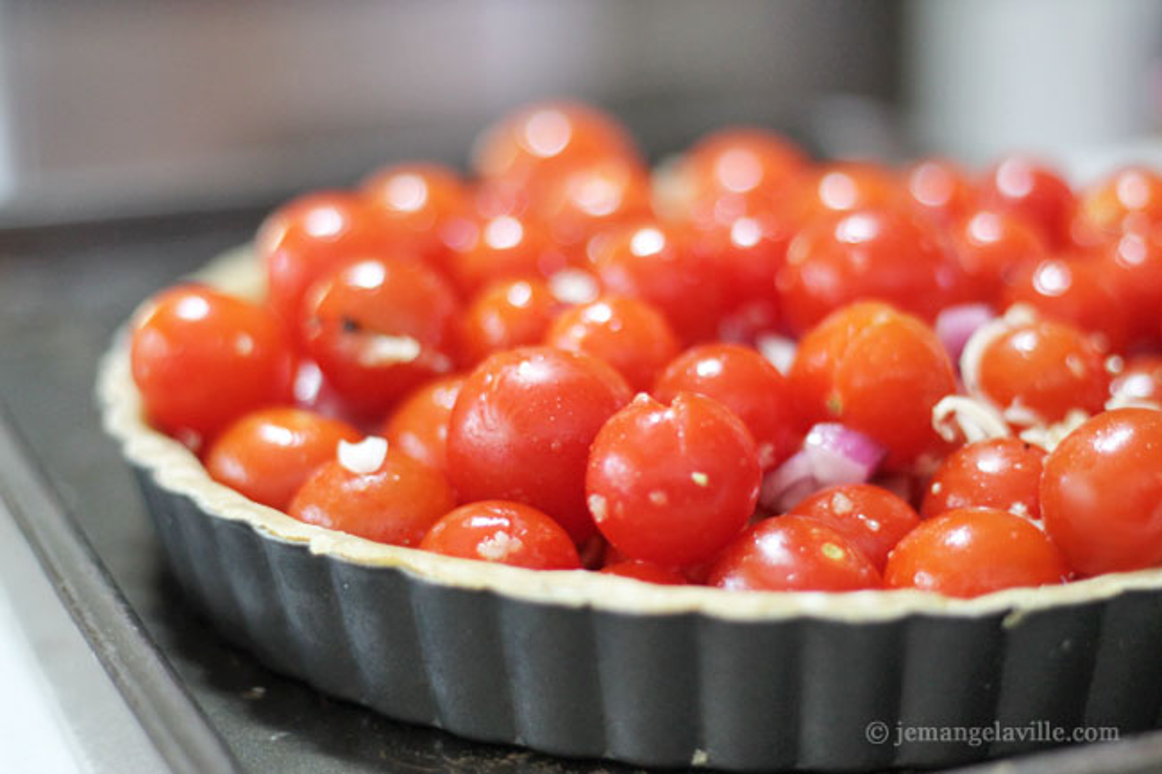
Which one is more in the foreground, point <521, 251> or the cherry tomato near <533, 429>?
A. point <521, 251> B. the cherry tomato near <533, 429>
B
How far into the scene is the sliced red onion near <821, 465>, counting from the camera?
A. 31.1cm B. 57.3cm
A
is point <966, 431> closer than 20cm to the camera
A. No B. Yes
A
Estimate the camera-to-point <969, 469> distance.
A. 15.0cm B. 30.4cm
B
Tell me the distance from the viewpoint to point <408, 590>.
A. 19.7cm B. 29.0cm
B
